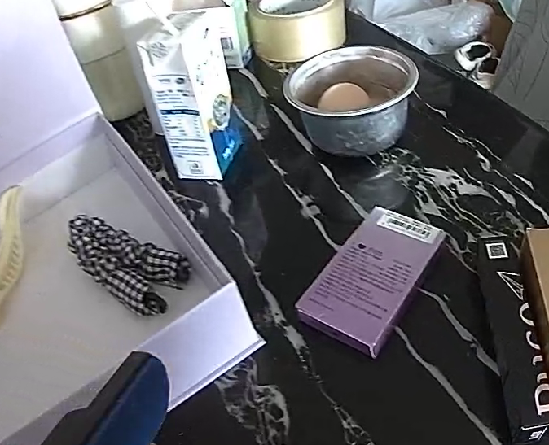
**Which of the tape roll at [297, 23] and the checked scrunchie at [127, 268] is at the front, depth-wise?**
checked scrunchie

**quick q: the spot at pixel [413, 375] farther from cam than the open lilac gift box at [62, 311]?**
No

**Quick one: depth of the spot at pixel [41, 337] (centimetres)?**
30.3

**Which sits closer to the camera, the milk carton at [195, 105] or the long black box at [512, 352], in this frame?**
long black box

**From where this photo was taken, how far away is the spot at pixel [250, 221] (centimetres)?**
34.7

